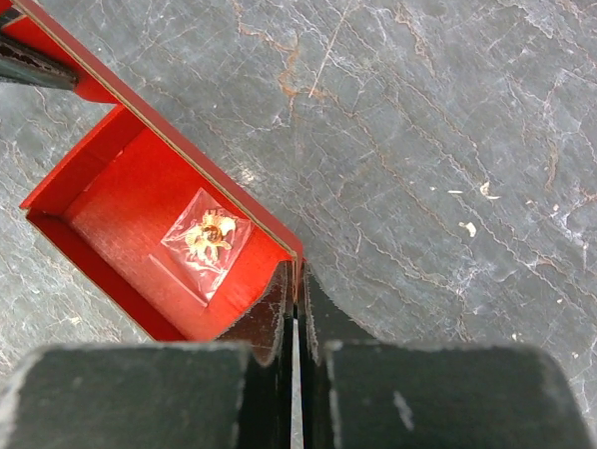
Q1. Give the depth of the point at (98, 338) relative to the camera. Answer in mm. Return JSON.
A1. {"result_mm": 221}

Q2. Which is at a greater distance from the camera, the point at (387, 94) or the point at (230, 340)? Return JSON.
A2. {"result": "point at (387, 94)"}

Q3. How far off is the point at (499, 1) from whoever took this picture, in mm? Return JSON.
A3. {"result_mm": 237}

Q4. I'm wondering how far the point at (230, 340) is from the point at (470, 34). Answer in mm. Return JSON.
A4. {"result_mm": 241}

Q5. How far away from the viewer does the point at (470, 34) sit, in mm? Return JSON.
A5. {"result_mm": 235}

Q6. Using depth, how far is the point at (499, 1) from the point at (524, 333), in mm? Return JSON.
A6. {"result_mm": 200}

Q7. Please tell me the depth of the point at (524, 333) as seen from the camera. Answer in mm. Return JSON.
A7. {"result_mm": 216}

